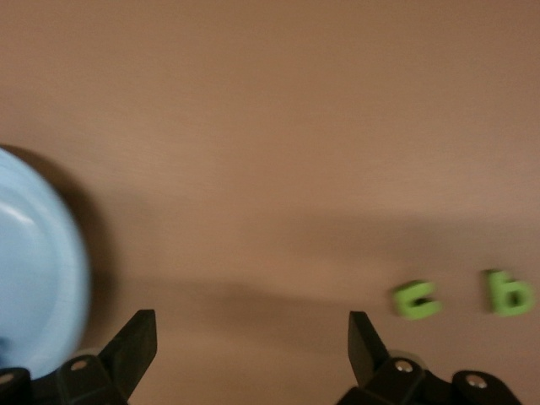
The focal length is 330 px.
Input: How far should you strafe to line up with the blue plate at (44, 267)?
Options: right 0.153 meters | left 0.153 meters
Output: left 0.153 meters
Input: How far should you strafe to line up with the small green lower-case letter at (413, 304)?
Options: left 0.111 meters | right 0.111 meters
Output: right 0.111 meters
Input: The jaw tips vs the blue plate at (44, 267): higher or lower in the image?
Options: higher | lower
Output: lower
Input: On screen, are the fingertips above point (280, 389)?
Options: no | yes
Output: yes
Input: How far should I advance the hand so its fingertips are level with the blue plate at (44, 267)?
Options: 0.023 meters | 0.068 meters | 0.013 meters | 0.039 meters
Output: 0.068 meters
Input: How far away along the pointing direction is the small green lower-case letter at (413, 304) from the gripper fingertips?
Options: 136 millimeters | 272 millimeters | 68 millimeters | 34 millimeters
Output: 68 millimeters
